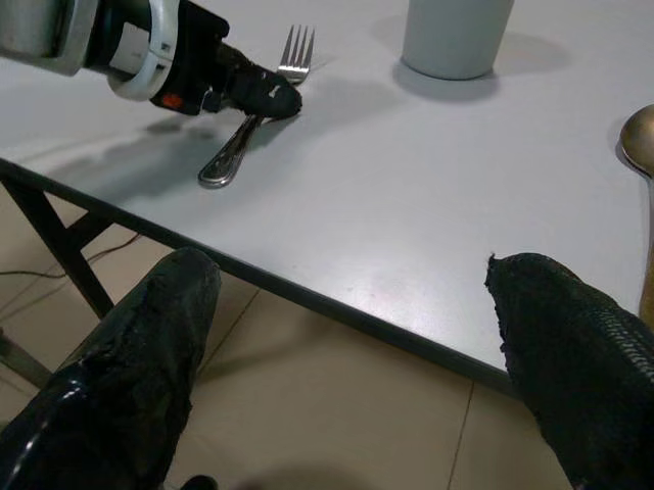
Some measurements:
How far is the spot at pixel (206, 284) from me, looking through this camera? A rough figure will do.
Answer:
4in
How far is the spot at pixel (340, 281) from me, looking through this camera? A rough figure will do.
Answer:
8in
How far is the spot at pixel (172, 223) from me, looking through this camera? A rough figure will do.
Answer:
9in
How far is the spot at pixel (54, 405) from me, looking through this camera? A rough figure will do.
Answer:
2in
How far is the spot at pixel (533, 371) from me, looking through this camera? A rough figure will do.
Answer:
3in
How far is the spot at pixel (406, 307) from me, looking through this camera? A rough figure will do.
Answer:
8in
